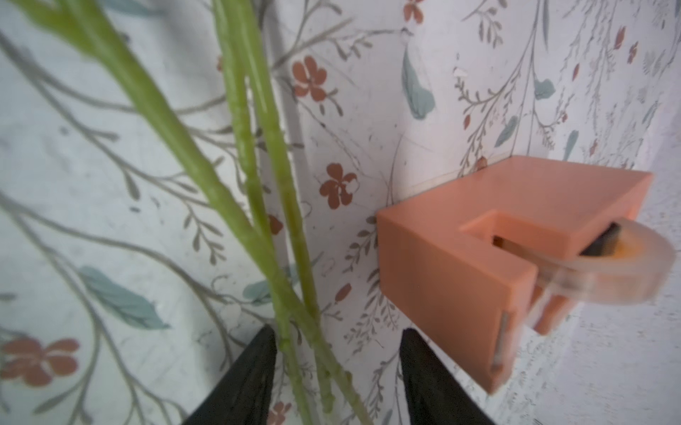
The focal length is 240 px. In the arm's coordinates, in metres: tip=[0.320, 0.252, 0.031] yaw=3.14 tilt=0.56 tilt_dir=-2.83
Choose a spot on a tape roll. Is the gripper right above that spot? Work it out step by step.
Tape roll: pixel (606, 284)
Spot straight below the gripper: (322, 317)
Error right in the picture ≈ 0.078 m
Error up in the picture ≈ 0.029 m
Picture right, in the arm's axes = (cos(yaw), sin(yaw)) = (cos(3.14), sin(3.14)) = (-1.000, 0.002)
Picture up, in the arm's axes = (-sin(yaw), cos(yaw)) = (-0.002, -1.000)
Move = error right × picture right + error up × picture up = 0.078 × (-1.000, 0.002) + 0.029 × (-0.002, -1.000) = (-0.078, -0.029) m
New position = tip + move = (0.320, 0.252) + (-0.078, -0.029) = (0.242, 0.223) m
Distance to move = √((-0.078)² + (-0.029)²) = 0.083 m
Lined up (within 0.02 m)? 0.083 ≥ 0.02, so no
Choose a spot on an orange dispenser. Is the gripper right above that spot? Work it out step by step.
Orange dispenser: pixel (516, 204)
Spot straight below the gripper: (322, 317)
Error right in the picture ≈ 0.070 m
Error up in the picture ≈ 0.050 m
Picture right, in the arm's axes = (cos(yaw), sin(yaw)) = (cos(3.14), sin(3.14)) = (-1.000, 0.002)
Picture up, in the arm's axes = (-sin(yaw), cos(yaw)) = (-0.002, -1.000)
Move = error right × picture right + error up × picture up = 0.070 × (-1.000, 0.002) + 0.050 × (-0.002, -1.000) = (-0.070, -0.050) m
New position = tip + move = (0.320, 0.252) + (-0.070, -0.050) = (0.250, 0.202) m
Distance to move = √((-0.070)² + (-0.050)²) = 0.086 m
Lined up (within 0.02 m)? 0.086 ≥ 0.02, so no
